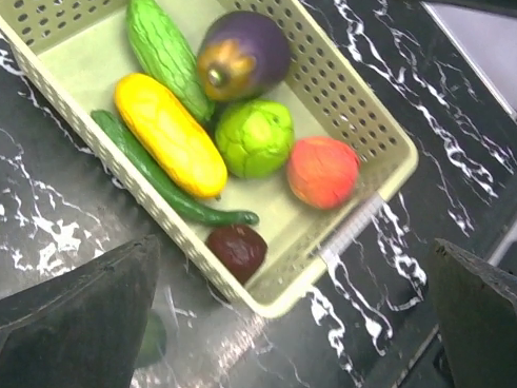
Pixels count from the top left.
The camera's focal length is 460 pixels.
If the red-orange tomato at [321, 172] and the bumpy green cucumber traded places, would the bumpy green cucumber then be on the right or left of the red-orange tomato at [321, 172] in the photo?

right

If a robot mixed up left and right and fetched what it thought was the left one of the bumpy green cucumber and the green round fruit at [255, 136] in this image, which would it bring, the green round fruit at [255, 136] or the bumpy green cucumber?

the green round fruit

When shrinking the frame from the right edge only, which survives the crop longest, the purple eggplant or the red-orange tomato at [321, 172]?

the purple eggplant

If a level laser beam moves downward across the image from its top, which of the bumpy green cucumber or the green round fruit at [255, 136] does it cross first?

the bumpy green cucumber

